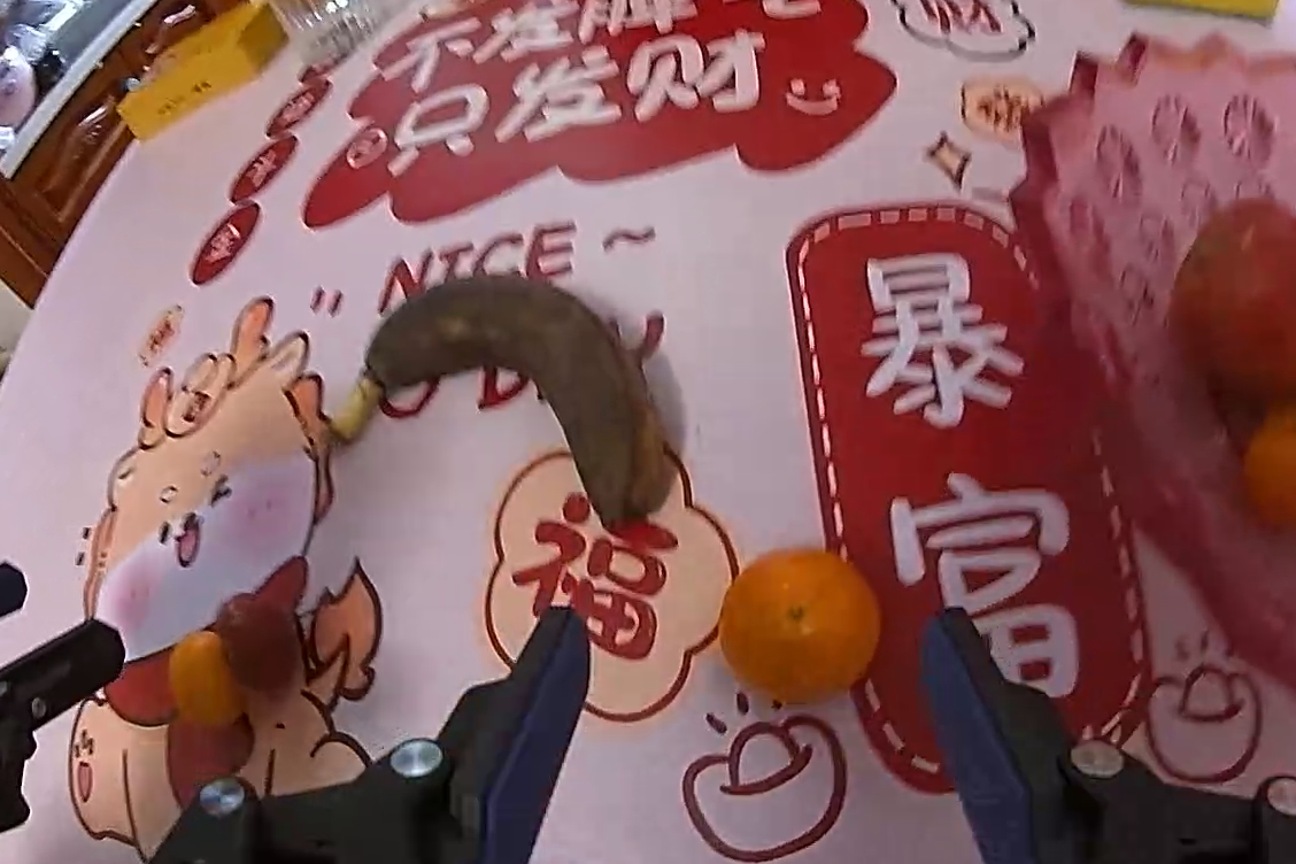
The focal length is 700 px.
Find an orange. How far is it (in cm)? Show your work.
Pixel: (799, 623)
Opposite edges: (719, 626), (879, 626)
Apparent span = 879 - 719 = 160 px
Real span ≈ 4.0 cm
Distance = focal length * real span / apparent span = 700 * 4.0 / 160 = 17.5 cm
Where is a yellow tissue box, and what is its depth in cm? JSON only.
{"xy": [224, 53], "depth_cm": 40.9}
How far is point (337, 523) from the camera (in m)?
0.225
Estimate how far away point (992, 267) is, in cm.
24.7
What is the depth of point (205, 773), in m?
0.181
